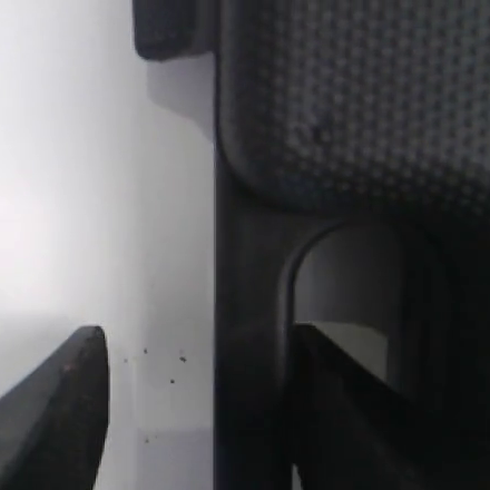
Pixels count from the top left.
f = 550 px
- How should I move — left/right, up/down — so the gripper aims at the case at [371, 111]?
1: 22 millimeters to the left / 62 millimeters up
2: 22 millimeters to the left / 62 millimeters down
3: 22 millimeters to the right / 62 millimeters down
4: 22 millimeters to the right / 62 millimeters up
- 4: 22 millimeters to the right / 62 millimeters up
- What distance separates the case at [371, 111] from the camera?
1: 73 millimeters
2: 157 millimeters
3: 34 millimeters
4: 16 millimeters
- 1: 73 millimeters
